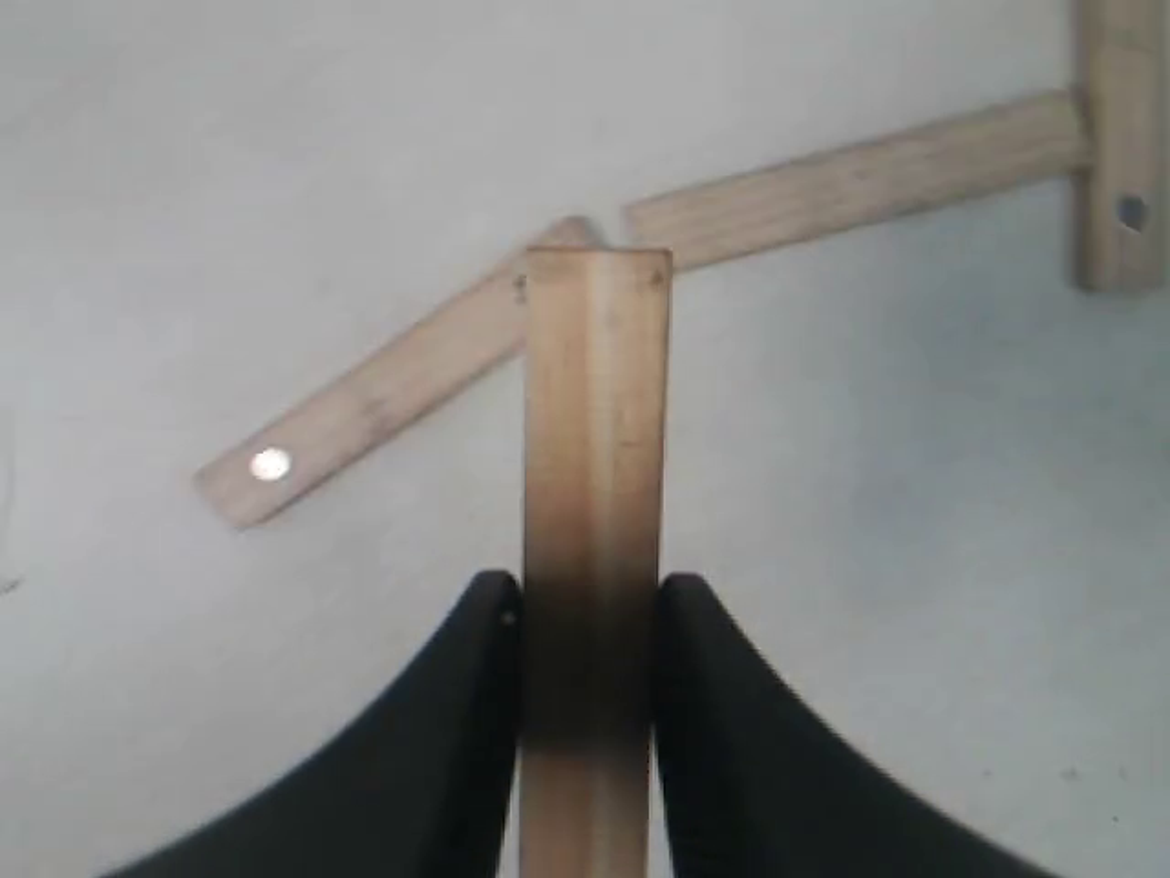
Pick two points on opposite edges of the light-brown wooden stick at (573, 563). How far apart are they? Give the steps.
Real size: about 1.5 cm
Edges: (526, 563), (657, 564)
Apparent size = sqrt((657 - 526)^2 + (564 - 563)^2) = 131 px
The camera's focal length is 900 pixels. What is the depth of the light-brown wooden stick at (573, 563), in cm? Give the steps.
Distance = focal length * real size / apparent size = 900 * 1.5 / 131 = 10.3 cm
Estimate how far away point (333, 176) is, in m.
0.21
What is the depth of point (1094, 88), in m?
0.21
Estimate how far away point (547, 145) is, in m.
0.21
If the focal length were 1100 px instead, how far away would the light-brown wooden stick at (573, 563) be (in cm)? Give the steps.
Distance = focal length * real size / apparent size = 1100 * 1.5 / 131 = 12.6 cm
